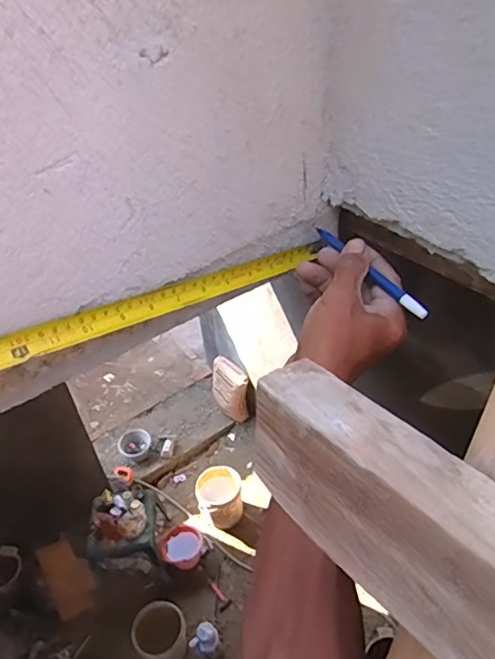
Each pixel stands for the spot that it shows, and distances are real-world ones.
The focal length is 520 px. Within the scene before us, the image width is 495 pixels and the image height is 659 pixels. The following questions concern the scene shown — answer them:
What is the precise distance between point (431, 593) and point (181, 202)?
31.1cm

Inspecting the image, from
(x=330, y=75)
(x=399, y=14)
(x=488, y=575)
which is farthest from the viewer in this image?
(x=330, y=75)

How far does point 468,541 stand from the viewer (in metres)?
0.165

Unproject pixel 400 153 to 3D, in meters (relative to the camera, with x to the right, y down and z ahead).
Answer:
(0.119, -0.137, 0.406)

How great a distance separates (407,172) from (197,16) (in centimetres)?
19.0

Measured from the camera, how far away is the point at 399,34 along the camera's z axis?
0.360 metres

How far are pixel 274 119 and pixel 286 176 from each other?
0.051 metres

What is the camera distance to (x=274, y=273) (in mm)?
485

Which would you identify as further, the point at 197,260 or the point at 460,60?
the point at 197,260

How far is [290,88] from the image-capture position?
40.8cm

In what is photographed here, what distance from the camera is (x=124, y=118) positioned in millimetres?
342

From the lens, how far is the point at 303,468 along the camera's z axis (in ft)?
0.721

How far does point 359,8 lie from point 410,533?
0.358m

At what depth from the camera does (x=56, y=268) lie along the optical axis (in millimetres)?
364

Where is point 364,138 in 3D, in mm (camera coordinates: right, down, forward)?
(96, -156, 426)

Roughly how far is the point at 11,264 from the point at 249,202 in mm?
195

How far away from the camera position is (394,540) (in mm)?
189

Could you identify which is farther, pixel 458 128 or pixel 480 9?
pixel 458 128

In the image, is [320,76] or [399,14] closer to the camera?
[399,14]

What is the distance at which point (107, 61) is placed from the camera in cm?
31.9

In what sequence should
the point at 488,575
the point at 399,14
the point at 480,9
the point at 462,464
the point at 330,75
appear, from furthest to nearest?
the point at 330,75 > the point at 399,14 > the point at 480,9 > the point at 462,464 > the point at 488,575

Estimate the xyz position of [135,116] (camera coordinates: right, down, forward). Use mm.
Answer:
(-74, -141, 346)

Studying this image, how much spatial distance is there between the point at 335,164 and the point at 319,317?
0.149 metres
